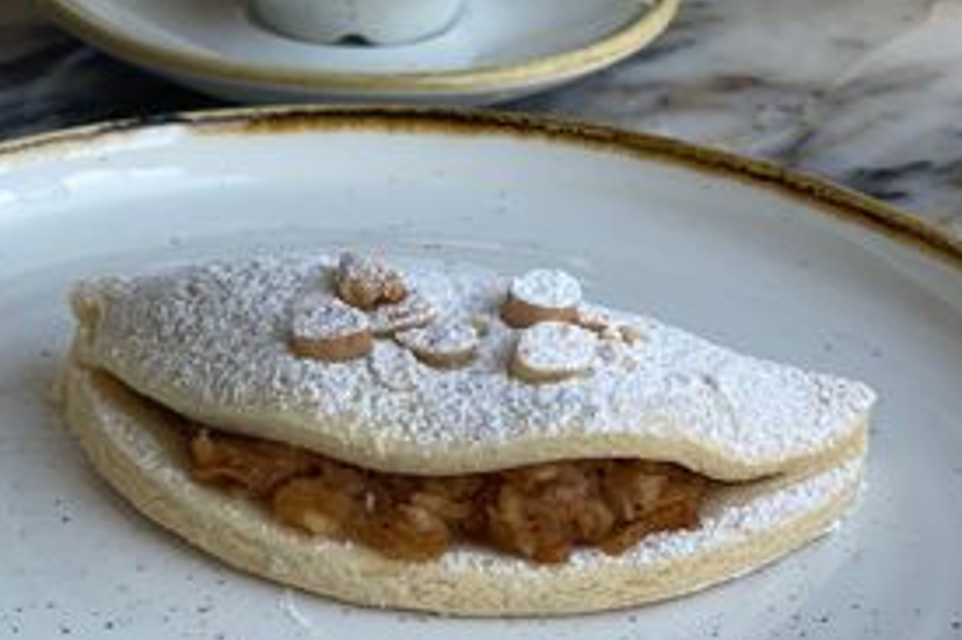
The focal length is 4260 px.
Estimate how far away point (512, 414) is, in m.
0.74
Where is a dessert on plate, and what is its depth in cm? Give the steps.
Pixel: (453, 435)
Opposite edges: (61, 386), (858, 484)
Apparent size = sqrt((858 - 61)^2 + (484 - 386)^2) = 803 px
Actual size ≈ 14.1 cm
Depth = focal length * actual size / apparent size = 4260 * 14.1 / 803 = 74.8 cm
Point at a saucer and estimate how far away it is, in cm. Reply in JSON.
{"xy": [218, 50], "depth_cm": 95.7}
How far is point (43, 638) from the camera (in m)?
0.72
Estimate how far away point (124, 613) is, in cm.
72.5
